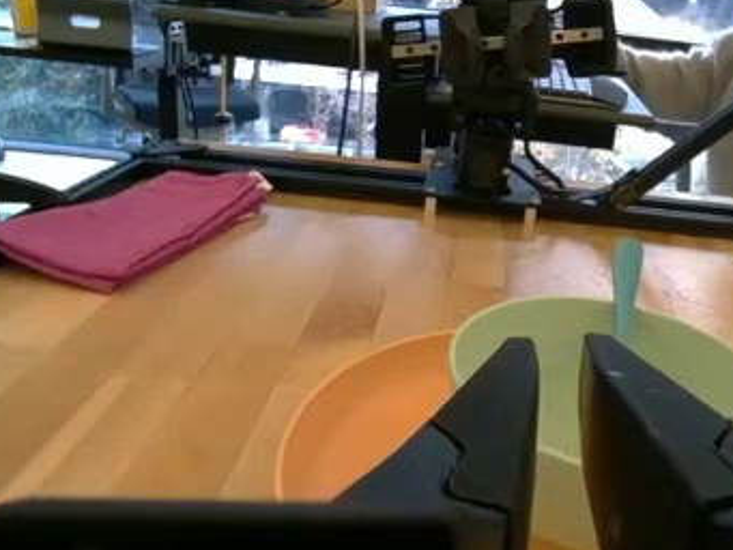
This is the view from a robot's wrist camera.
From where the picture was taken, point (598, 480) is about 0.09 m away.
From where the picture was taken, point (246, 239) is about 0.65 m away.
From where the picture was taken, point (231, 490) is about 0.35 m away.
